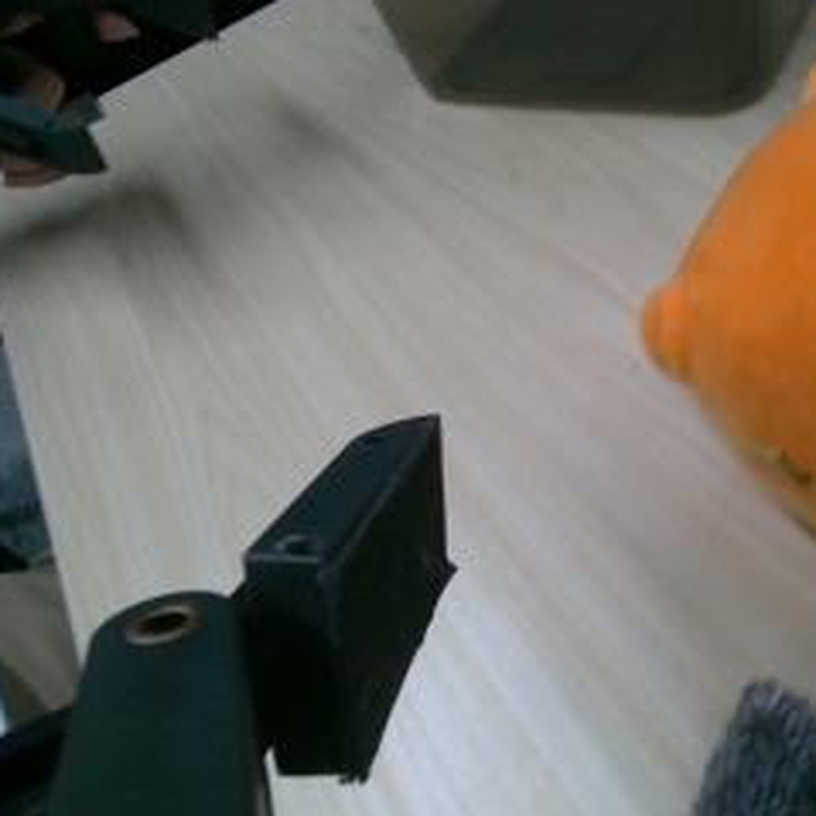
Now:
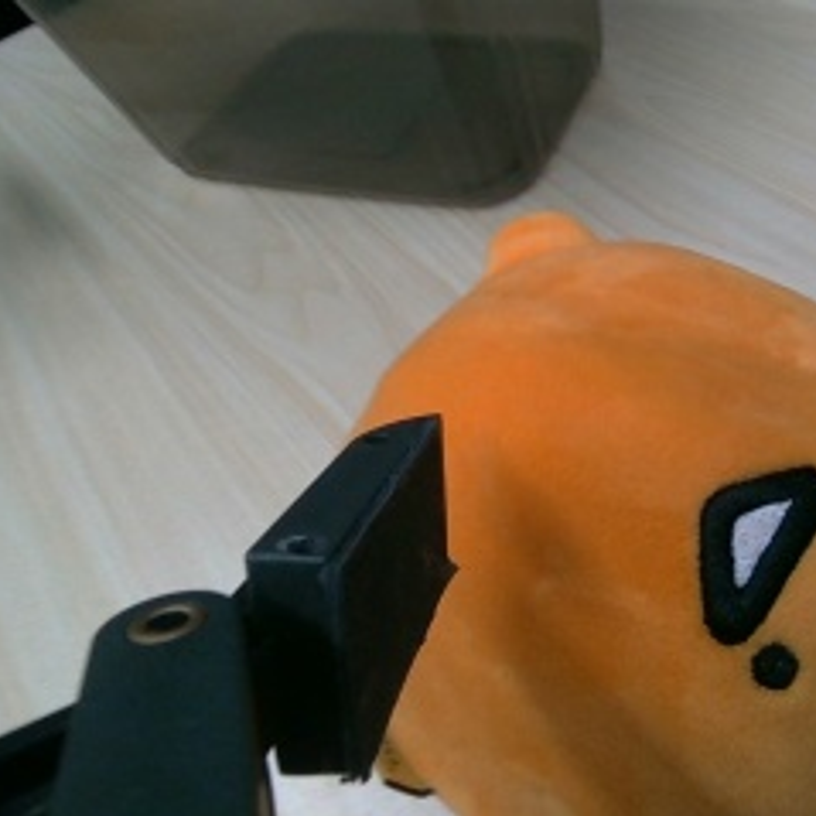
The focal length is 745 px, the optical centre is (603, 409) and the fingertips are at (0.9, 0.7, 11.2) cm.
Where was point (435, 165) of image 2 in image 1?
[669, 82]
